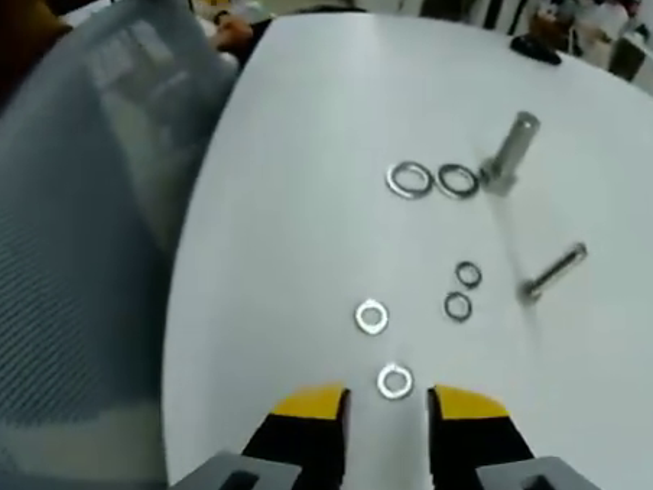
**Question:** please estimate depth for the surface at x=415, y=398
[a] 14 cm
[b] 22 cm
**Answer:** [a]

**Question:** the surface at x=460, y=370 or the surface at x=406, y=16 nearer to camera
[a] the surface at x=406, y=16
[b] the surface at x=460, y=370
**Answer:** [b]

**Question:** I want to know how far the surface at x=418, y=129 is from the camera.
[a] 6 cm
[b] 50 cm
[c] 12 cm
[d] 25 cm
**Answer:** [d]

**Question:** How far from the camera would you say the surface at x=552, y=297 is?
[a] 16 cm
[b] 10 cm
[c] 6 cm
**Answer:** [a]

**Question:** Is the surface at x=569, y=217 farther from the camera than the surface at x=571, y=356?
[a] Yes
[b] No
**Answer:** [a]

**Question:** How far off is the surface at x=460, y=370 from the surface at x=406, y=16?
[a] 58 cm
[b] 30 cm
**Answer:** [a]

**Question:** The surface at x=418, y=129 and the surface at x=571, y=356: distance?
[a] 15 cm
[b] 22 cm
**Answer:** [b]

